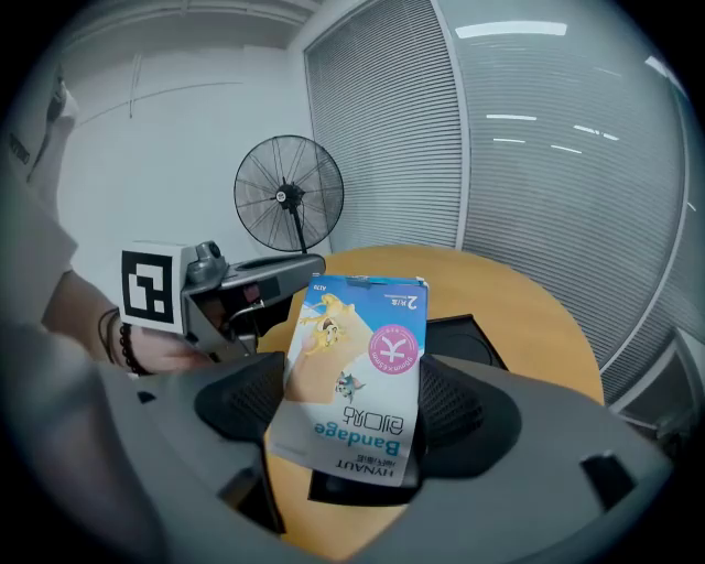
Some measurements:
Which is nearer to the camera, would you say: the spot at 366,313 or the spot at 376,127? The spot at 366,313.
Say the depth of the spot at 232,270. 15.5 cm.
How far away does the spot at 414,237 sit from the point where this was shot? 92.2 cm.
